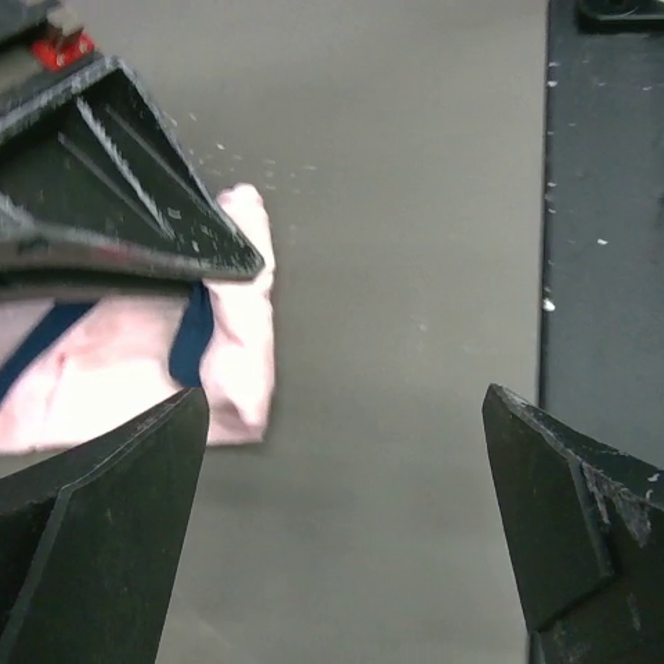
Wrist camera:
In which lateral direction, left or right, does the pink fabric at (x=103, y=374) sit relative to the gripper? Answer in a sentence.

In this image, the pink fabric at (x=103, y=374) sits on the gripper's left.

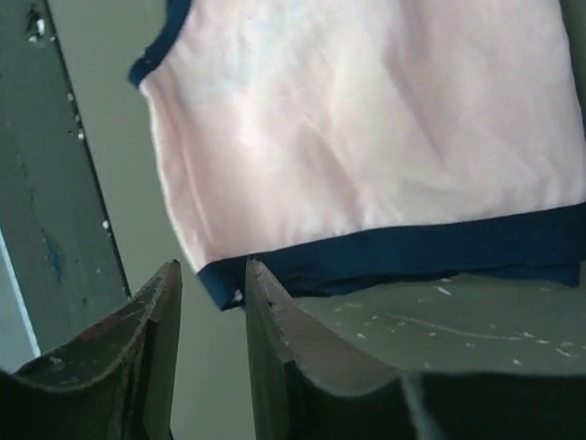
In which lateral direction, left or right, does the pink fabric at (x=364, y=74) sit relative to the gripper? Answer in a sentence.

In this image, the pink fabric at (x=364, y=74) sits on the gripper's right.

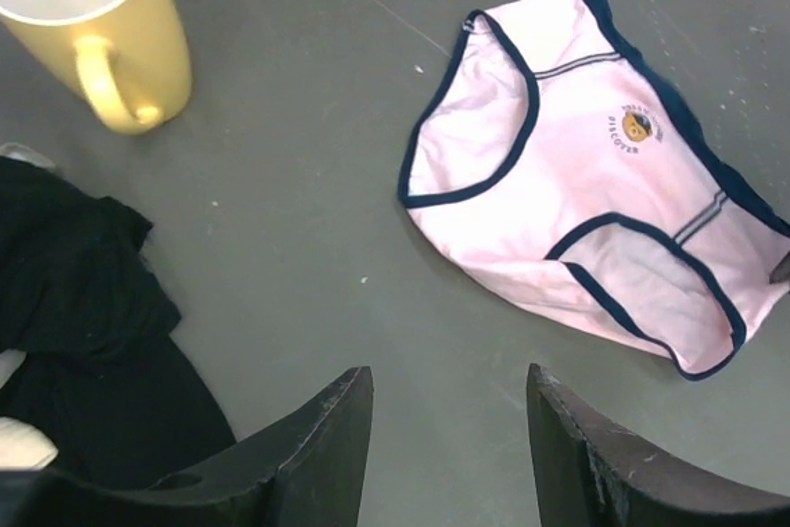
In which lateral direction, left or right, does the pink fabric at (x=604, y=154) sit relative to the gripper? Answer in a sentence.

In this image, the pink fabric at (x=604, y=154) sits on the gripper's right.

